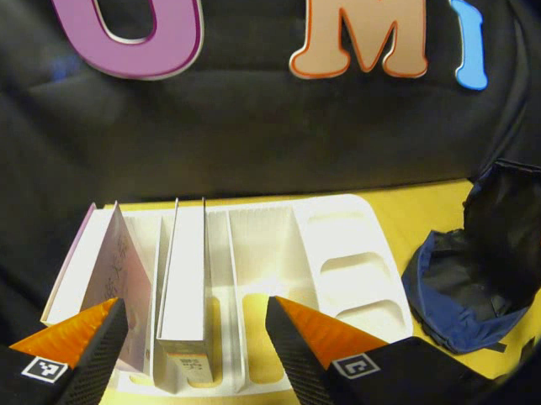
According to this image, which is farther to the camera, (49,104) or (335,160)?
(335,160)

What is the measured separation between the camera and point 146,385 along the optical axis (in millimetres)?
270

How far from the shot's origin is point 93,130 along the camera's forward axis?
0.404 metres

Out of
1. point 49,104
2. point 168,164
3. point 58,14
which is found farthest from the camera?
point 168,164

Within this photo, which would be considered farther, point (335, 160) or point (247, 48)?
point (335, 160)

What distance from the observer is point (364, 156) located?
1.912ft

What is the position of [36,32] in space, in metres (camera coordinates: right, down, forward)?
(-0.348, -0.321, 0.222)

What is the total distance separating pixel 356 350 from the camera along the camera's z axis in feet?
0.306

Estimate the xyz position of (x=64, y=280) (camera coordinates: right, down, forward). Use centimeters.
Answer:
(-15.5, 7.4, 15.7)

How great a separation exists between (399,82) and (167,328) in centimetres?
57.3

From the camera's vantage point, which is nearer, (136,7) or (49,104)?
(136,7)

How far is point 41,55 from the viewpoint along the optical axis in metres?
0.258

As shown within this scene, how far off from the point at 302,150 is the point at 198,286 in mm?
426

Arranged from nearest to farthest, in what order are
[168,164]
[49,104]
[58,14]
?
[58,14] < [49,104] < [168,164]

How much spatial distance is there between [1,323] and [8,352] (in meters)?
0.645

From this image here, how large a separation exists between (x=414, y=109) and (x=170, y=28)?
51.4cm

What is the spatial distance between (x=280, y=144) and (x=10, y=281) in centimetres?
72.5

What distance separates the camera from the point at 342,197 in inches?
13.95

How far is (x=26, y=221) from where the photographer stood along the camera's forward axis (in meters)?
0.387

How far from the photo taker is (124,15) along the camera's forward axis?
0.258 metres

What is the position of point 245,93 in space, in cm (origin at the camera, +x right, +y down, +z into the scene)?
(-3.4, -20.5, 41.6)

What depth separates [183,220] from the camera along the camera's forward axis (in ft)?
0.757

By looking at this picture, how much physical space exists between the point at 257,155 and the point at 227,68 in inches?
8.14
